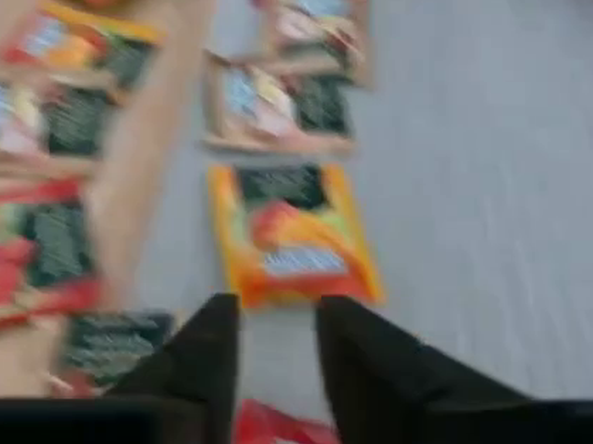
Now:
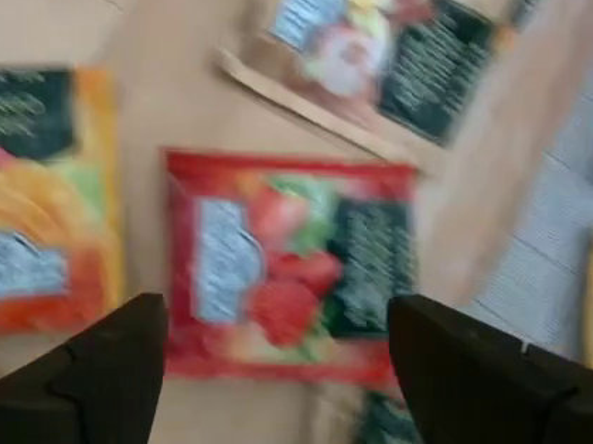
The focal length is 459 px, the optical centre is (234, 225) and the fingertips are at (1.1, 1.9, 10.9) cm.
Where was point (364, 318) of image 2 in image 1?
[59, 270]
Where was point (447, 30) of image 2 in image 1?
[81, 101]
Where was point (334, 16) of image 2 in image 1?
[1, 112]
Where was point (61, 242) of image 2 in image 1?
out of view
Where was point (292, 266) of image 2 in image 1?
out of view
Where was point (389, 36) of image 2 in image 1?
[41, 113]
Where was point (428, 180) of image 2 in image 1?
[93, 180]
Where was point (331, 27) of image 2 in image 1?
[1, 118]
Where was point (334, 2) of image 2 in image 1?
out of view
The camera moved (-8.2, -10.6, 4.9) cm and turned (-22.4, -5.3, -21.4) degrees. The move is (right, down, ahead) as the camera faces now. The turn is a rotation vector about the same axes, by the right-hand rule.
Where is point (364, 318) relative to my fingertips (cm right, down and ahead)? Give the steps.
Same point in image 1: (59, 270)
Lens distortion: small
Corrected for the turn = (59, 270) rotated by (22.4, 5.3, 21.4) degrees = (126, 29)
Parallax in y = 29 - 318 = -289 px
Pixels from centre = 29 - 225 = -196 px
Depth = (focal length * move down - pixels from centre * move ahead) / parallax = (459 * (-10.6) - (-196) * 4.9) / (-289) = (-4865.4 - (-960.4)) / (-289) = -3905 / (-289) = 13.5 cm
Right of the camera = (x - centre x) * depth / focal length = (364 - 234) * 13.5 / 459 = 3.8 cm
Down from the camera = (y - centre y) * depth / focal length = (318 - 225) * 13.5 / 459 = 2.7 cm
Offset = (right, down, depth) - fingertips = (3.8, 2.7, 13.5) - (1.1, 1.9, 10.9) = (2.7, 0.8, 2.6) cm
Is that point where the fingertips would close? no
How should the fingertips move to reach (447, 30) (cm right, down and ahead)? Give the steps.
Same point in image 1: (81, 101)
Lens distortion: small
Corrected for the turn = (81, 101) rotated by (22.4, 5.3, 21.4) degrees = (201, -172)
Parallax in x = 201 - 447 = -246 px
Pixels from centre = 201 - 234 = -33 px
Depth = (focal length * move right - pixels from centre * move ahead) / parallax = (459 * (-8.2) - (-33) * 4.9) / (-246) = (-3763.8 - (-161.7)) / (-246) = -3602.1 / (-246) = 14.6 cm
Right of the camera: about 6.9 cm
Down from the camera: about -6.3 cm
Offset = (right, down, depth) - fingertips = (6.9, -6.3, 14.6) - (1.1, 1.9, 10.9) = (5.8, -8.2, 3.7) cm
Is that point where the fingertips would close? no
